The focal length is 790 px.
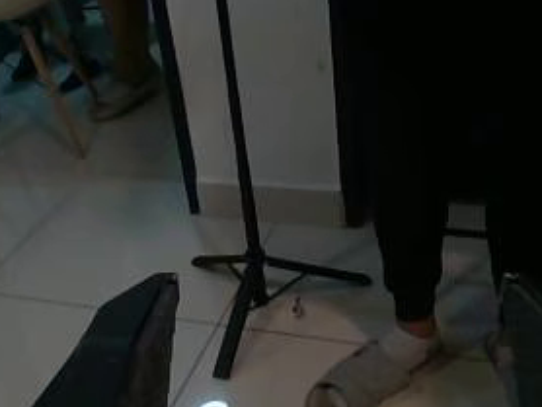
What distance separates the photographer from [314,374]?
1.346 metres

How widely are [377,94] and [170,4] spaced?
66.6cm

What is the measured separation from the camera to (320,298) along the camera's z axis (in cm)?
151.8

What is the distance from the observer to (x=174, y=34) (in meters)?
1.597

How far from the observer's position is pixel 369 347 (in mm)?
1300

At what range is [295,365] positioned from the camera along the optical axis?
4.493 ft

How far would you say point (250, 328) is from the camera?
1.463 meters

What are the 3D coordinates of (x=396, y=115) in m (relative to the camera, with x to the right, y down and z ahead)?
(0.165, -0.116, 1.055)

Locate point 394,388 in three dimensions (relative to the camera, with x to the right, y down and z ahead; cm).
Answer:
(19.4, 29.1, 126.3)

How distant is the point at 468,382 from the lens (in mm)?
1292

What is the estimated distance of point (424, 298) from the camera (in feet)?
4.136

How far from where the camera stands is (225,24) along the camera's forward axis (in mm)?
1239

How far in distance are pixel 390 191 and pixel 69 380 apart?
3.496ft

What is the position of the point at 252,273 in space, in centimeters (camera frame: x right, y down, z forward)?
(-3.4, 12.8, 145.7)
